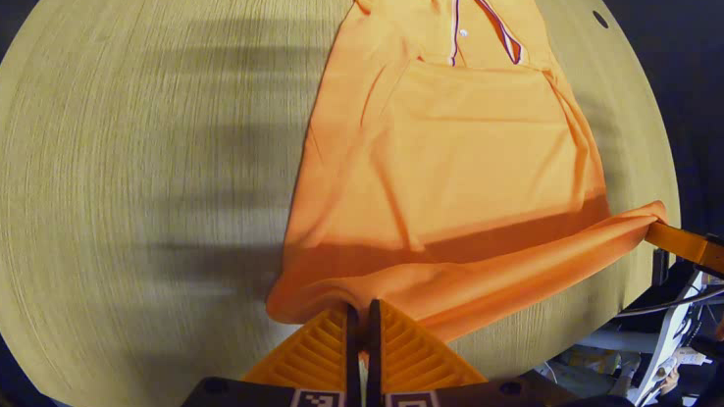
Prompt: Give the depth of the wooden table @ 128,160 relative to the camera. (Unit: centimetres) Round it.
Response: I'd estimate 20 centimetres.

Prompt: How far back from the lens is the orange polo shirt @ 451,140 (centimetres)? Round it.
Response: I'd estimate 27 centimetres.

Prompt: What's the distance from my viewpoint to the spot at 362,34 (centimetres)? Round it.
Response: That's 25 centimetres.

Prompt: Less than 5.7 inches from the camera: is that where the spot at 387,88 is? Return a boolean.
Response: false

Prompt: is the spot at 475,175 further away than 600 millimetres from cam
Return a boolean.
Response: false

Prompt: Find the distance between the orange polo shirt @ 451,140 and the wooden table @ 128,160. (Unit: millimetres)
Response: Best guess: 279 millimetres.

